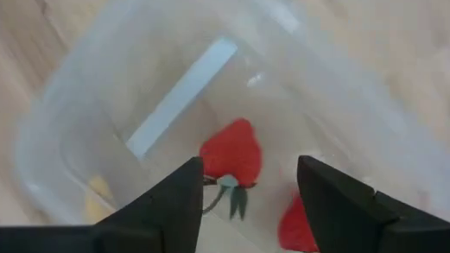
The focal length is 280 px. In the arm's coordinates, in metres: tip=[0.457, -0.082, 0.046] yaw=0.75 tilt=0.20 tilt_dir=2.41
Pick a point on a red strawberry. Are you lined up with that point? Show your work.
Red strawberry: at (295, 236)
Going straight down, the gripper lands at: (246, 143)
Error right in the image ≈ 0.026 m
Error up in the image ≈ -0.049 m
Image right, in the arm's axes = (cos(yaw), sin(yaw)) = (cos(0.75), sin(0.75)) = (0.732, 0.682)
Image up, in the arm's axes = (-sin(yaw), cos(yaw)) = (-0.682, 0.732)
Move = error right × image right + error up × image up = 0.026 × (0.732, 0.682) + (-0.049) × (-0.682, 0.732) = (0.052, -0.018) m
Target = tip + move = (0.457, -0.082) + (0.052, -0.018) = (0.509, -0.100) m
Distance to move = √(0.052² + (-0.018)²) = 0.055 m
Lined up (within 0.02 m)? 0.055 ≥ 0.02, so no
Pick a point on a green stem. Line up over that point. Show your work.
Green stem: at (209, 208)
Going straight down, the gripper lands at: (246, 143)
Error right in the image ≈ -0.022 m
Error up in the image ≈ -0.045 m
Image right, in the arm's axes = (cos(yaw), sin(yaw)) = (cos(0.75), sin(0.75)) = (0.732, 0.682)
Image up, in the arm's axes = (-sin(yaw), cos(yaw)) = (-0.682, 0.732)
Move = error right × image right + error up × image up = -0.022 × (0.732, 0.682) + (-0.045) × (-0.682, 0.732) = (0.015, -0.048) m
Target = tip + move = (0.457, -0.082) + (0.015, -0.048) = (0.472, -0.130) m
Distance to move = √(0.015² + (-0.048)²) = 0.050 m
Already lined up (within 0.02 m)? 0.050 ≥ 0.02, so no
